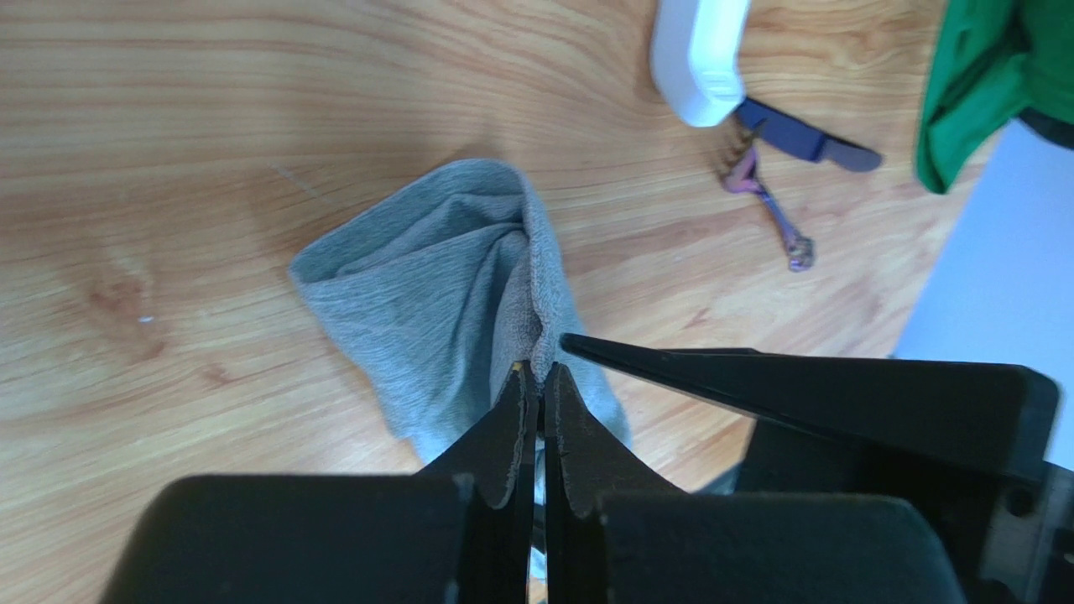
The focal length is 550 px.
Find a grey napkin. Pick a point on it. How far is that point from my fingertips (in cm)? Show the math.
Where the fingertips would meet: at (541, 377), depth: about 14.9 cm
Grey napkin: at (430, 283), depth: about 16.9 cm
Ahead = object depth - fingertip depth = 16.9 - 14.9 = 2.0 cm
Right of the fingertips: about -3.4 cm
Down from the fingertips: about -2.6 cm
Distance = sqrt(ahead^2 + right^2 + down^2) = sqrt(2.0^2 + (-3.4)^2 + (-2.6)^2) = 4.7 cm
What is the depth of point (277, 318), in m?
0.17
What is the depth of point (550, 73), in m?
0.19
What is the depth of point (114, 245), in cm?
13.1
